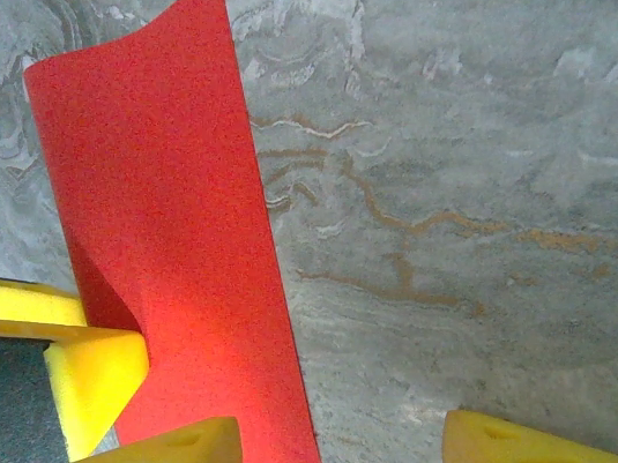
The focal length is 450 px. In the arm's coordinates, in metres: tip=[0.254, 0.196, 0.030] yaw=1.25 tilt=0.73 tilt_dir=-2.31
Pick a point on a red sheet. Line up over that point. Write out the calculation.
Red sheet: pixel (142, 119)
Where the gripper would land: (385, 406)
Offset right in the image ~ -0.086 m
Offset up in the image ~ 0.074 m
Image right, in the arm's axes = (cos(yaw), sin(yaw)) = (cos(1.25), sin(1.25)) = (0.315, 0.949)
Image up, in the arm's axes = (-sin(yaw), cos(yaw)) = (-0.949, 0.315)
Move = offset right * image right + offset up * image up = -0.086 * (0.315, 0.949) + 0.074 * (-0.949, 0.315) = (-0.097, -0.058) m
New position = tip + move = (0.254, 0.196) + (-0.097, -0.058) = (0.157, 0.138) m
Distance to move = sqrt((-0.097)**2 + (-0.058)**2) = 0.113 m
Lined up before the move (within 0.02 m)? 0.113 >= 0.02, so no
